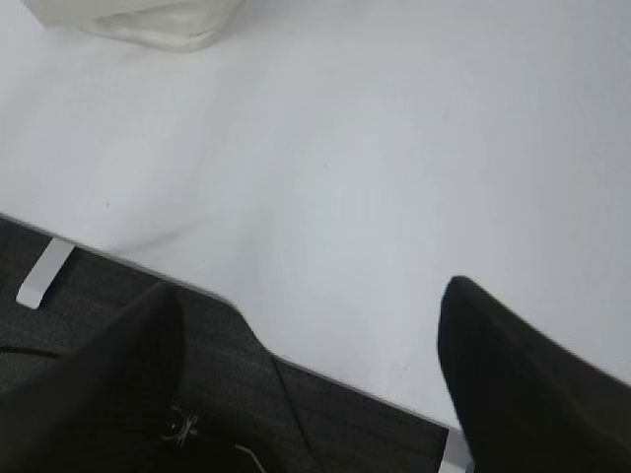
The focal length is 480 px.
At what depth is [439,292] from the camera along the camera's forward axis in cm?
34.1

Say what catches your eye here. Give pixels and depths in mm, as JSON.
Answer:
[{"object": "white table leg", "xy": [44, 271], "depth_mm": 1089}]

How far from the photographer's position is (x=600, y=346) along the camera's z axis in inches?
12.46

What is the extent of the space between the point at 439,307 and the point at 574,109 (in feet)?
0.69

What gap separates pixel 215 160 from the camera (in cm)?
41.1

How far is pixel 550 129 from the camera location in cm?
39.6

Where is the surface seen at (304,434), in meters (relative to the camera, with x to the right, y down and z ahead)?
(-0.026, 0.408, 0.922)

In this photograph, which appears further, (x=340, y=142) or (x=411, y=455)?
(x=411, y=455)

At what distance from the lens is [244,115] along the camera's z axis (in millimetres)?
430

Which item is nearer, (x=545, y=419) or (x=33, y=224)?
(x=545, y=419)

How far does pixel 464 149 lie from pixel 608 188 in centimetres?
10.9

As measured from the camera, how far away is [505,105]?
0.41 meters

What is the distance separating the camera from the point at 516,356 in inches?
3.27

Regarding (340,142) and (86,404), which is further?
(340,142)

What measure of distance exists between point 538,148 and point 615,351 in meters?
0.16

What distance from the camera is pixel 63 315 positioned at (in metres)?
1.05

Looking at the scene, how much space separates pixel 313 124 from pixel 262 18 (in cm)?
14.6

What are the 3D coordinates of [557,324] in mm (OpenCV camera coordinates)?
(160, 71, 325)
